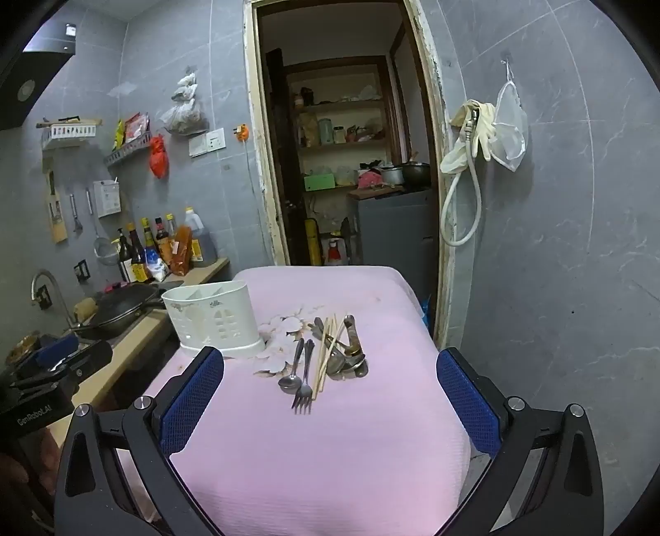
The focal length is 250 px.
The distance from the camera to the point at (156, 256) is 91.5 cm.
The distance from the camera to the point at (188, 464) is 21.6 cm.
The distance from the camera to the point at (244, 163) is 89.8 cm.
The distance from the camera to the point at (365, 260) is 141.0 cm.
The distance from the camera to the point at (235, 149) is 87.4 cm.
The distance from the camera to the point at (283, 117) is 154.9 cm.
